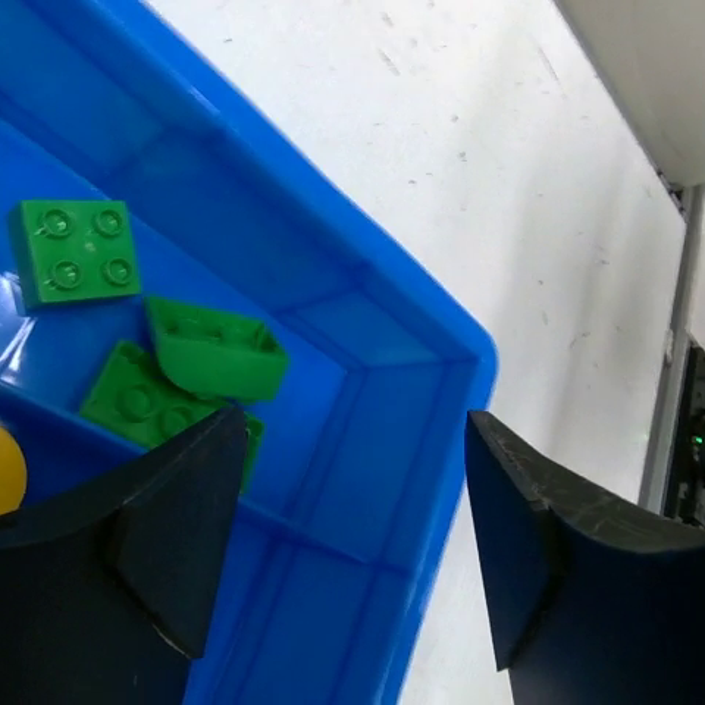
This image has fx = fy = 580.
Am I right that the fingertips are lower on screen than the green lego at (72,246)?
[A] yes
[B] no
[A]
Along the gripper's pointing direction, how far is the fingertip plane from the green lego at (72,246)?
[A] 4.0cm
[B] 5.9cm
[B]
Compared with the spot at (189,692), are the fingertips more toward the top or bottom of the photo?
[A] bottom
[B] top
[B]
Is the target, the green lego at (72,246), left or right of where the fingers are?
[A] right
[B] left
[B]
